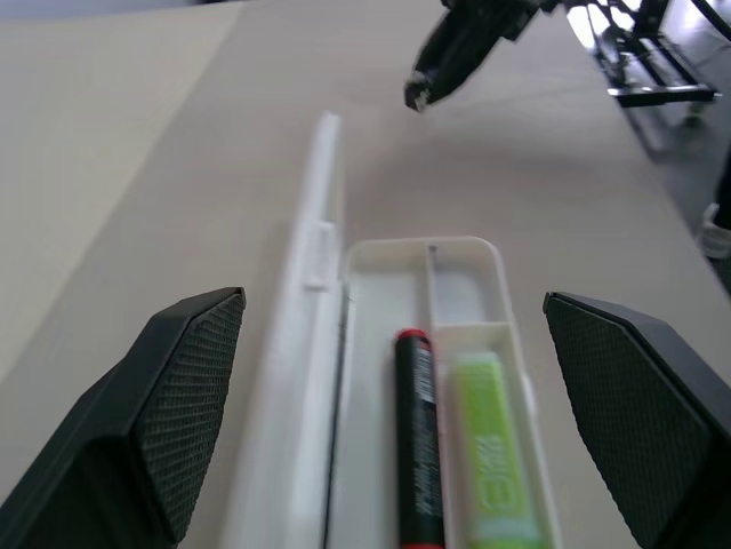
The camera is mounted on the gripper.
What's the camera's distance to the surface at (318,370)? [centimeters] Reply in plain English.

The z-distance from the camera to the surface at (318,370) is 19.9 cm.

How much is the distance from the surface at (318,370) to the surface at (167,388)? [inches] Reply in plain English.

The straight-line distance between the surface at (318,370) and the surface at (167,388) is 5.4 in.

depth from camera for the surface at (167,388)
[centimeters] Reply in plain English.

The estimated depth of the surface at (167,388) from the camera is 6.4 cm.

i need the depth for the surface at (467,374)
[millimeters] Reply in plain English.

Seen from the camera, the surface at (467,374) lies at a depth of 201 mm.

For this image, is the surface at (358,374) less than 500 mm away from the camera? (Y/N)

Y

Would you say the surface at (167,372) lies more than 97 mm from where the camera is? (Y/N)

N

